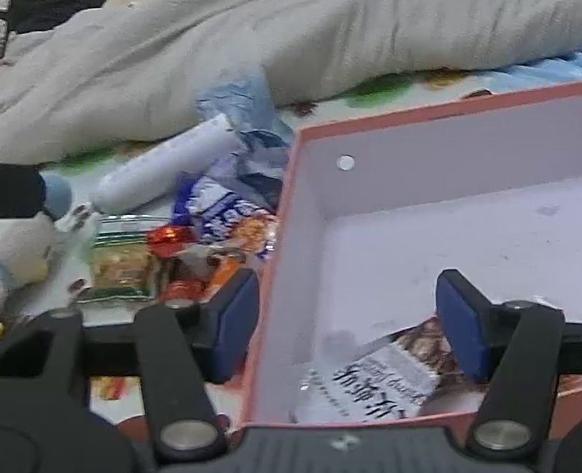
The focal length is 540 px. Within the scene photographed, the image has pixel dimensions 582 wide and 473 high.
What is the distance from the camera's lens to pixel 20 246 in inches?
23.20

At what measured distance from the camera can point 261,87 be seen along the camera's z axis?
28.61 inches

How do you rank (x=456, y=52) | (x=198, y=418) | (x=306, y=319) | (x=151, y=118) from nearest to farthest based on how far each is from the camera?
(x=198, y=418)
(x=306, y=319)
(x=456, y=52)
(x=151, y=118)

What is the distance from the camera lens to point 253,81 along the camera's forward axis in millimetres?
734

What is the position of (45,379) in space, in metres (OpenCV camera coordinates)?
(-0.037, 0.023, 0.073)

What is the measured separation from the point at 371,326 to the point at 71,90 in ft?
2.21

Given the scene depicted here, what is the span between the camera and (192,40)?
85.2cm

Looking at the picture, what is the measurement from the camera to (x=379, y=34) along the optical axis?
2.505ft

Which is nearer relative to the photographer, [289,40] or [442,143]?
[442,143]

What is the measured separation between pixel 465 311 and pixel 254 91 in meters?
0.66

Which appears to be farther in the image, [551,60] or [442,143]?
[551,60]

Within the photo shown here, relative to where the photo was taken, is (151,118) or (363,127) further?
(151,118)

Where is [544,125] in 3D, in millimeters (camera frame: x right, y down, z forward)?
(256, -107, 489)

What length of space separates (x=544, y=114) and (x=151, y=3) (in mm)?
730

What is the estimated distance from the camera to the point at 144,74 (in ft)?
2.78

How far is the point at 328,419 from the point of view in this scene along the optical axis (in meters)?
0.37

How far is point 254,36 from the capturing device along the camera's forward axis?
2.638 ft

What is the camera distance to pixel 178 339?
0.09 metres

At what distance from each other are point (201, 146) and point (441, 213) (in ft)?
1.03

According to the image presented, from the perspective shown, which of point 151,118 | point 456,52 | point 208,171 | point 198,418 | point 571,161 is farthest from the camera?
point 151,118

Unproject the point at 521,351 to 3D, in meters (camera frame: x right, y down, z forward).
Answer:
(0.036, 0.019, 0.078)

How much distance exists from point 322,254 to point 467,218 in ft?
0.51

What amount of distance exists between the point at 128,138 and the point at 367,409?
25.48 inches
